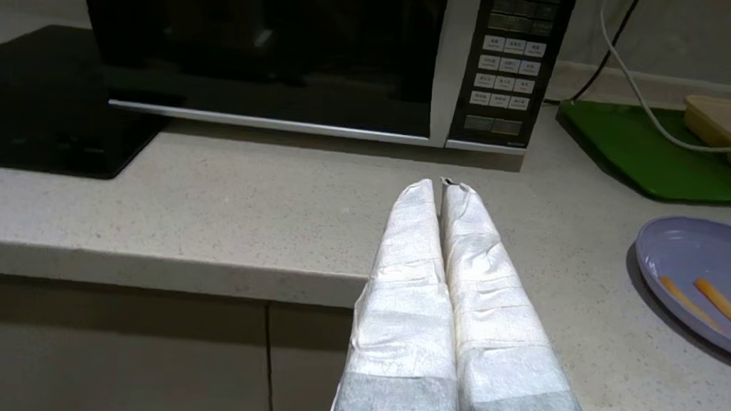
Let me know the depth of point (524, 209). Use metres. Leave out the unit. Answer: 0.496
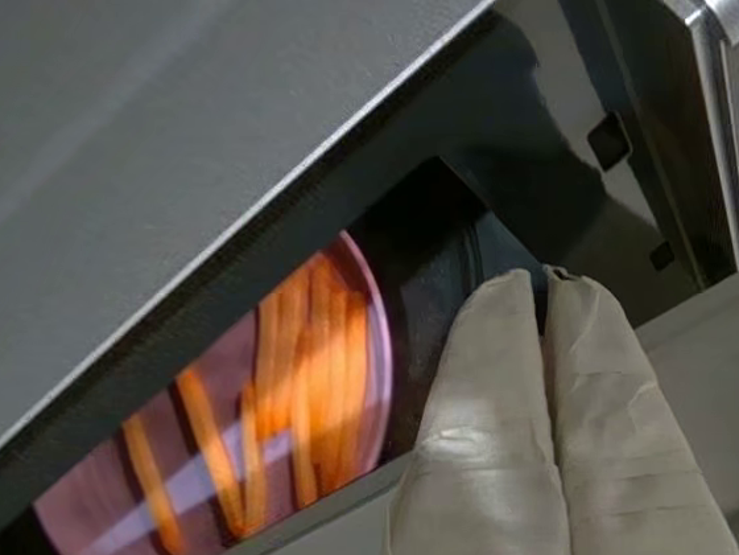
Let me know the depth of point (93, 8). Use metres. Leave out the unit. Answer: 0.169
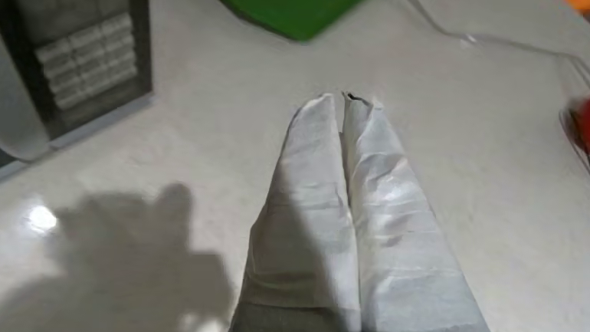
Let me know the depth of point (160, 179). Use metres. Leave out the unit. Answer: 0.465
